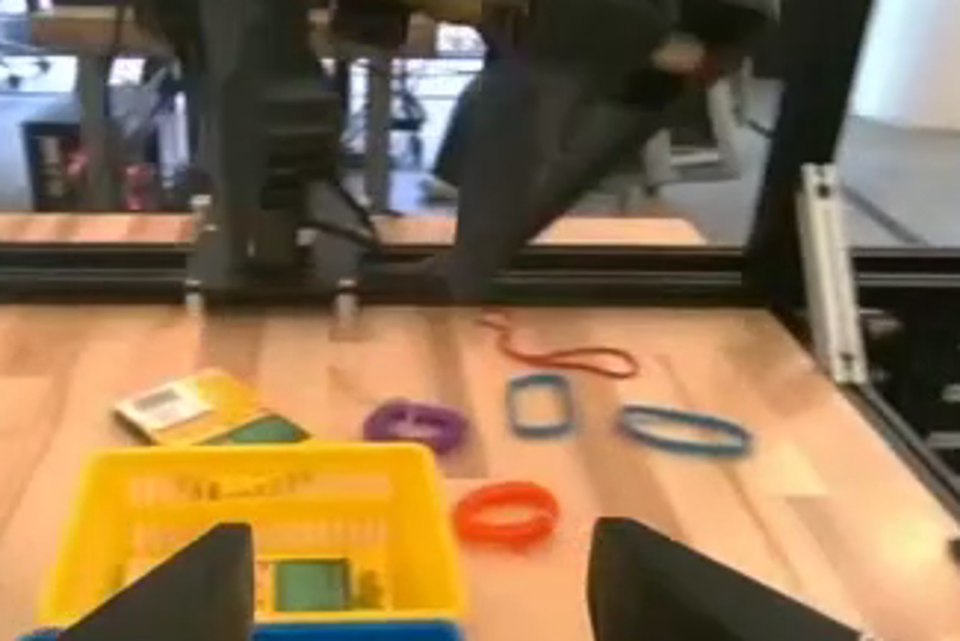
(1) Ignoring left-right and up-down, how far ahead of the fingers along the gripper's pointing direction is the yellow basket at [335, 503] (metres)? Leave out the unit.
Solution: 0.298
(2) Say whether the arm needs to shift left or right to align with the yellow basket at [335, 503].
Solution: left
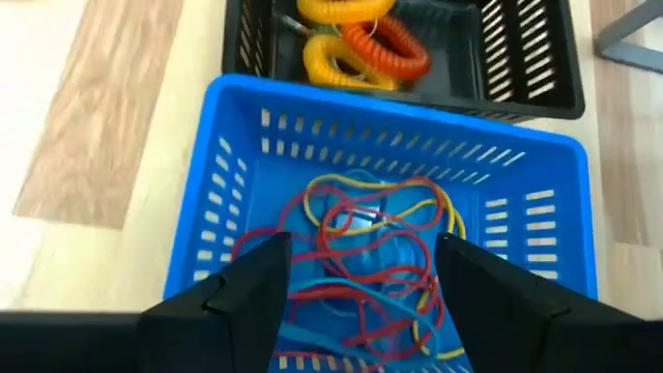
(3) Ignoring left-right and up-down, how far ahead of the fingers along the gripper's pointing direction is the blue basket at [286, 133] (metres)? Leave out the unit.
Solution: 0.049
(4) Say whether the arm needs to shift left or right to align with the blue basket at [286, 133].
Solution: left
